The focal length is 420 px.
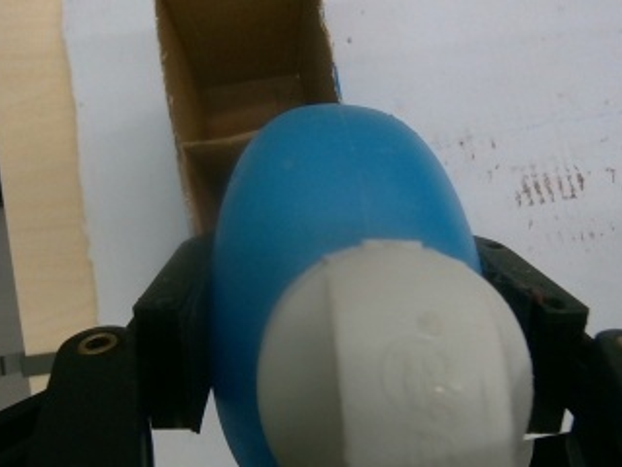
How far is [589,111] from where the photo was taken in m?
0.428

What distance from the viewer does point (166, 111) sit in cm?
41.1

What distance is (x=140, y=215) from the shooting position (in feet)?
1.328

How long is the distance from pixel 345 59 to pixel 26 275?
1.255ft

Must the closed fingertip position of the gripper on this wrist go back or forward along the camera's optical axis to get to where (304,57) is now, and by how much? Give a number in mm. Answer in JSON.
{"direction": "forward", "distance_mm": 230}

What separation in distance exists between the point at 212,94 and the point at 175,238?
143 millimetres

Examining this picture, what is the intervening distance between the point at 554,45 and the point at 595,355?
46.1 centimetres

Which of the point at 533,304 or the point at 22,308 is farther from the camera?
the point at 22,308

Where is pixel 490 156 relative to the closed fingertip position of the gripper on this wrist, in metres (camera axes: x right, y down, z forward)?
(0.170, -0.083, 0.306)

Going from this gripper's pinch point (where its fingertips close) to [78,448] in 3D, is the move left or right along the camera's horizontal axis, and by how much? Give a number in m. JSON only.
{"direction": "left", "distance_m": 0.034}

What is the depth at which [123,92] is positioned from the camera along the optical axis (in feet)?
1.348

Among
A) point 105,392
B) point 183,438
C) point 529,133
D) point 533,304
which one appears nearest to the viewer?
point 105,392

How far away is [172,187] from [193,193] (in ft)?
0.575

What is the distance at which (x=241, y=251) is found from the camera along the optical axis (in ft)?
0.258

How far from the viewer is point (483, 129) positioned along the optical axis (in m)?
0.420

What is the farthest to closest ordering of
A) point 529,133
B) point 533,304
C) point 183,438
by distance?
point 529,133 > point 183,438 > point 533,304

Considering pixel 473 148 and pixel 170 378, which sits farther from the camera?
pixel 473 148

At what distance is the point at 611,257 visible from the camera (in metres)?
0.423

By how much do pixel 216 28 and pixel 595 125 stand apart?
1.233ft

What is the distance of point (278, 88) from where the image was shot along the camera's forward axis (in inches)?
16.04

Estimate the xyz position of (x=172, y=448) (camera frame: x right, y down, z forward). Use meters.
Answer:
(-0.133, 0.205, 0.397)

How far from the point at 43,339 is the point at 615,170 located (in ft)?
1.942

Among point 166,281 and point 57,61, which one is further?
point 57,61

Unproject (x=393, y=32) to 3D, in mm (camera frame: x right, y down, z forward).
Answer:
(82, -200, 421)

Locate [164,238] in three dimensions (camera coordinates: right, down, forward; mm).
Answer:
(-142, 5, 404)

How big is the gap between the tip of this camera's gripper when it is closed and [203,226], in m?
0.157

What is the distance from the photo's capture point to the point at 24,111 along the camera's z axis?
415mm
